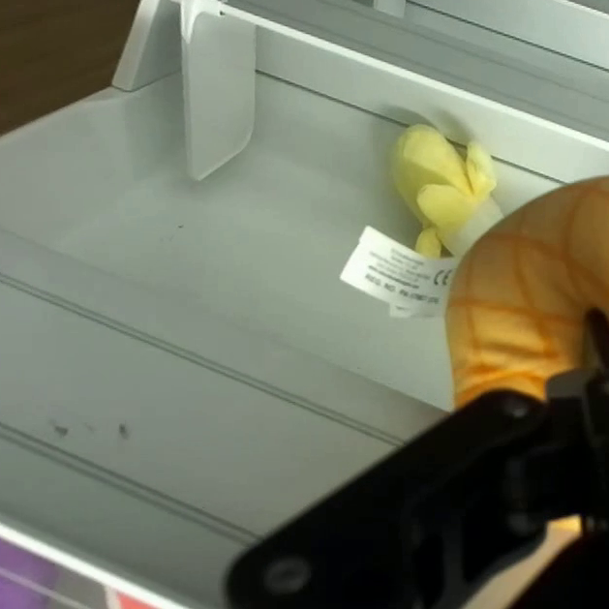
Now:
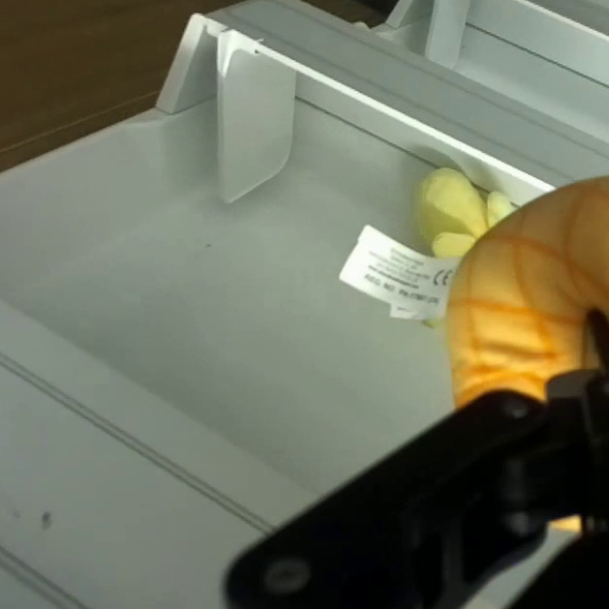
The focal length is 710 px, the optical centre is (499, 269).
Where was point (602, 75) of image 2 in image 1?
[547, 39]
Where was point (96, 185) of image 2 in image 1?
[59, 167]
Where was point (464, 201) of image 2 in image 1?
[440, 155]
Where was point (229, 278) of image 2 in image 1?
[210, 254]
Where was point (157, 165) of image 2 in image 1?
[118, 146]
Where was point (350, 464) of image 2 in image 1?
[365, 418]
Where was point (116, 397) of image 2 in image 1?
[166, 320]
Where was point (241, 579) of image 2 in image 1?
on the gripper
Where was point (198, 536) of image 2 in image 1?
[283, 435]
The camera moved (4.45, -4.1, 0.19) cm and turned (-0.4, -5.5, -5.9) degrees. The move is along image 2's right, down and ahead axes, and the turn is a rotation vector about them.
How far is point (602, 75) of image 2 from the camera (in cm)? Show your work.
Match in image 1: (547, 39)
Lens distortion: small
With the camera's turn undone = (547, 39) rotated by (0.4, 5.5, 5.9) degrees = (640, 40)
Shift in x = 640 - 602 = 38 px
Pixels from centre = 640 - 499 = 141 px
Depth = (focal length × move right - pixels from centre × move ahead) / shift = (710 × 4.45 - 141 × 0.19) / 38 = (3159.5 - 26.79) / 38 = 3132.71 / 38 = 82.4 cm
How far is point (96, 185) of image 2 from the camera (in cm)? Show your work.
Match in image 1: (59, 167)
Lens distortion: small
With the camera's turn undone = (59, 167) rotated by (0.4, 5.5, 5.9) degrees = (160, 128)
Shift in x = 160 - 96 = 64 px
Pixels from centre = 160 - 499 = -339 px
Depth = (focal length × move right - pixels from centre × move ahead) / shift = (710 × 4.45 - (-339) × 0.19) / 64 = (3159.5 - (-64.41)) / 64 = 3223.91 / 64 = 50.4 cm
